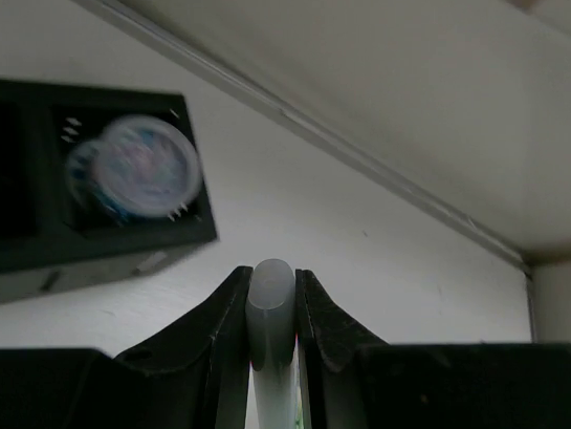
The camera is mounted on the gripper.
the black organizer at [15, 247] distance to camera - 20.3 cm.
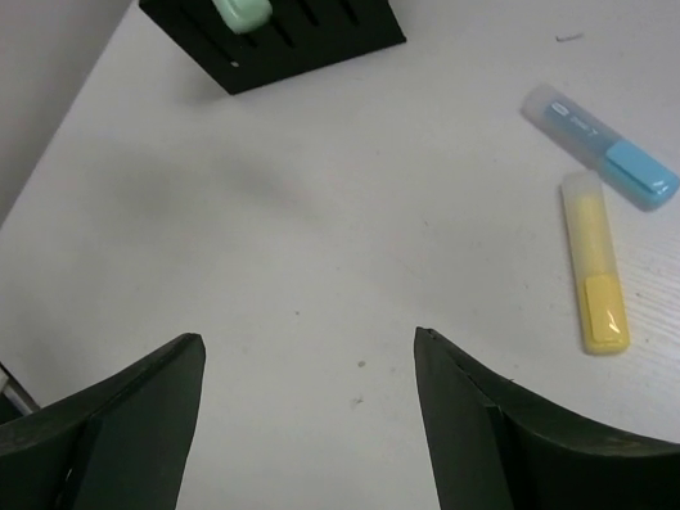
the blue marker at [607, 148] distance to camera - 33.0 cm.
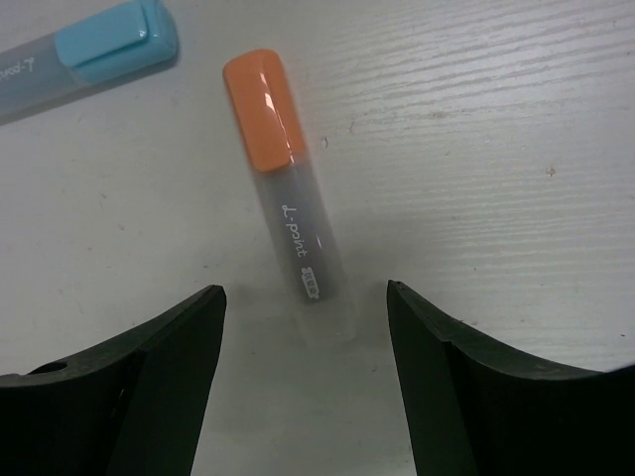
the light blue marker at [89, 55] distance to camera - 15.2 cm.
